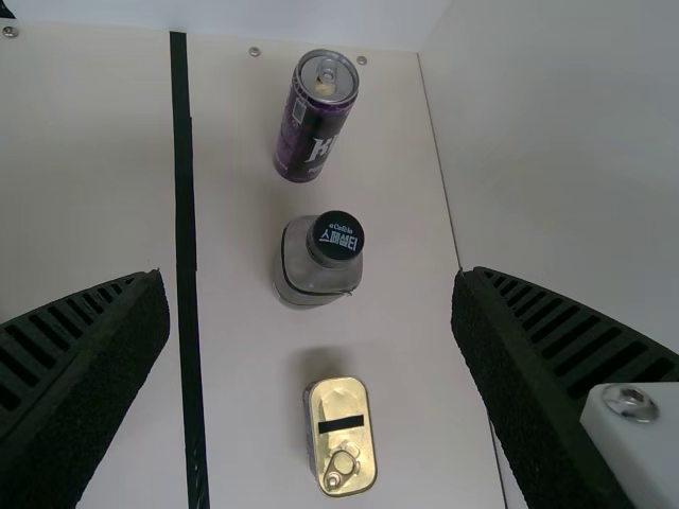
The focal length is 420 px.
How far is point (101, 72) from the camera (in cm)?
45.4
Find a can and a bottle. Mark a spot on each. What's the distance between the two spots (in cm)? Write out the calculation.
Can: pixel (324, 89), depth ≈ 34.6 cm
Bottle: pixel (319, 259), depth ≈ 29.9 cm
Gap across the image ≈ 14.1 cm
Depth gap = 34.6 - 29.9 = 4.7 cm
Distance = √(gap across the image² + depth gap²) = √(14.1² + 4.7²) = 14.9 cm
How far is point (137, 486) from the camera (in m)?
0.361
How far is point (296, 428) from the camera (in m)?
0.409
